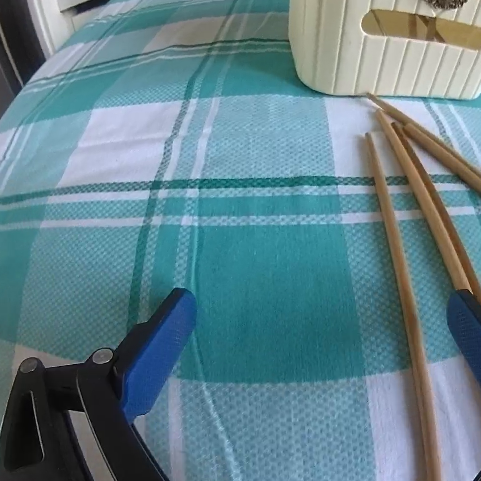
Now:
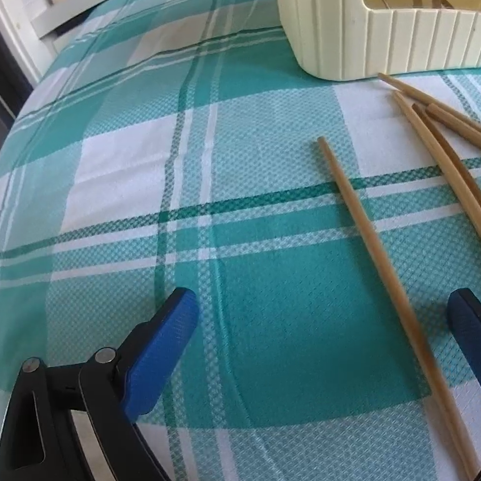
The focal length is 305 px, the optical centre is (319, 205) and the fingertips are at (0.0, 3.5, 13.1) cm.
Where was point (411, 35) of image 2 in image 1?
[401, 61]
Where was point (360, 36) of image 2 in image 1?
[354, 56]
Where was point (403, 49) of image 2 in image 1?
[392, 73]
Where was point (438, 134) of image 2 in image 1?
[411, 149]
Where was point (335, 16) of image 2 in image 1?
[334, 36]
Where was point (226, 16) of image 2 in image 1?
[240, 23]
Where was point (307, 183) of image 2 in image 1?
[287, 175]
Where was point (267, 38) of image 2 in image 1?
[273, 48]
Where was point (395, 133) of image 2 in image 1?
[372, 144]
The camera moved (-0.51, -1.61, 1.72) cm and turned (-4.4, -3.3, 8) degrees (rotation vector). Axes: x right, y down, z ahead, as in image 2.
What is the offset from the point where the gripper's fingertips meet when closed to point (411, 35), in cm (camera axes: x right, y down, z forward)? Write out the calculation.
Same point in image 1: (401, 61)
Lens distortion: too large to triangulate
Depth by eye: about 15.7 cm
Right of the camera: about 5.6 cm
Down from the camera: about -10.3 cm
From the fingertips = (right, down, depth) - fingertips = (5.6, -10.3, 15.7) - (0.0, 3.5, 13.1) = (5.6, -13.8, 2.6) cm
Is that point where the fingertips would close? no
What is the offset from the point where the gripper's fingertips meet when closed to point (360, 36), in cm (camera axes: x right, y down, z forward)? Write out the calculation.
Same point in image 1: (354, 56)
Lens distortion: too large to triangulate
Depth by eye: about 15.2 cm
Right of the camera: about 2.3 cm
Down from the camera: about -9.6 cm
From the fingertips = (right, down, depth) - fingertips = (2.3, -9.6, 15.2) - (0.0, 3.5, 13.1) = (2.3, -13.1, 2.1) cm
Is that point where the fingertips would close? no
